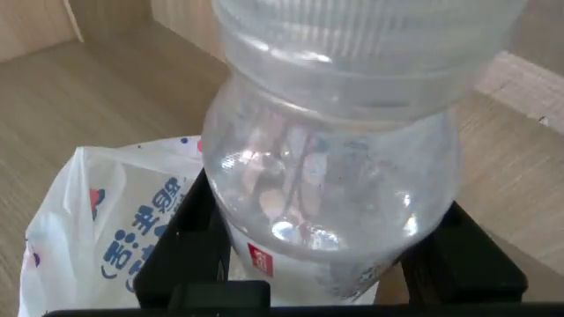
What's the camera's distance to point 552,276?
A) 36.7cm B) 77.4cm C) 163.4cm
A
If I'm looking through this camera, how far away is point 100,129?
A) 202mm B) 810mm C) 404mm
C
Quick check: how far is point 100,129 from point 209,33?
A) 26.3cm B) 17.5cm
A
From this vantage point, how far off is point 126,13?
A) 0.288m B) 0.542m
B
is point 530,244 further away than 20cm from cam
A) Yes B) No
A
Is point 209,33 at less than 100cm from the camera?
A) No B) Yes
B
